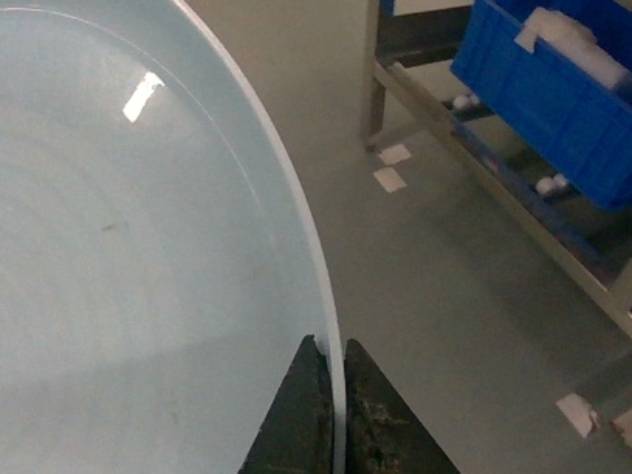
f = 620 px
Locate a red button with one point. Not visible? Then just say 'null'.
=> null
